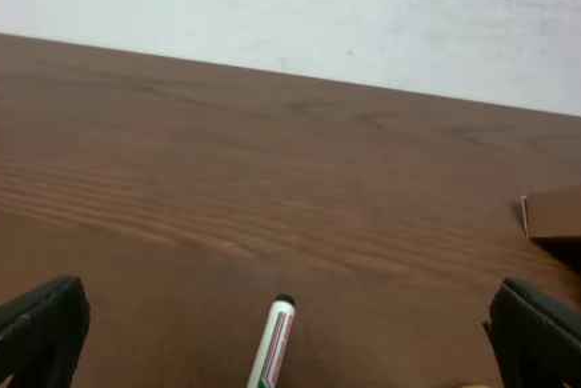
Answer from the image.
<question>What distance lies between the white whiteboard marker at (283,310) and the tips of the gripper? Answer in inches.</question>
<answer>About 7 inches straight-line.</answer>
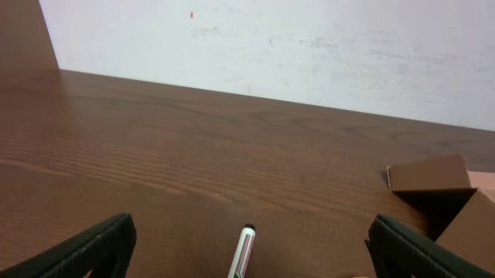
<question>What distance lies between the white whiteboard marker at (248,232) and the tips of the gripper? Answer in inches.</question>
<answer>About 7 inches straight-line.</answer>
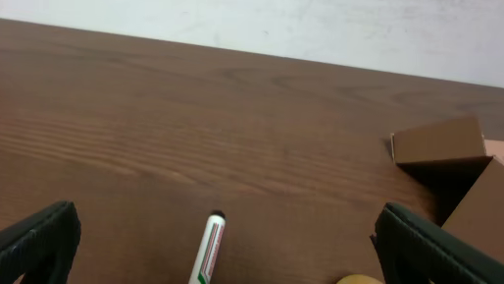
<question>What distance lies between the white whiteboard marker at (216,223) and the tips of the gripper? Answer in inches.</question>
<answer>About 7 inches straight-line.</answer>
